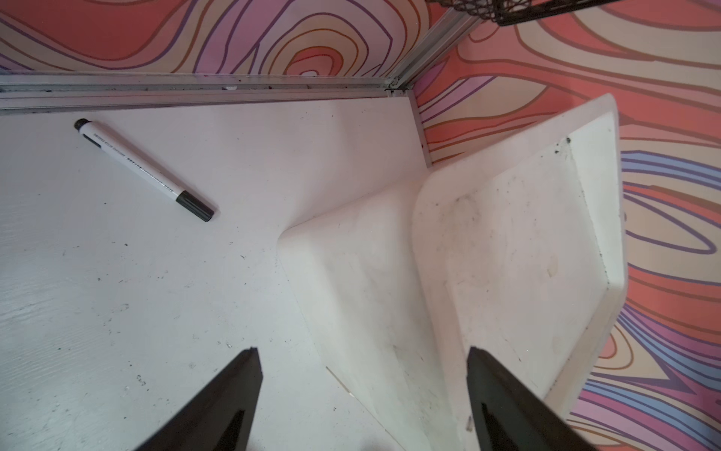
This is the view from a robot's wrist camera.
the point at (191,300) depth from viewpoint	28.7 cm
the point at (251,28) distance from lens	31.1 cm
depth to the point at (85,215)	25.3 cm
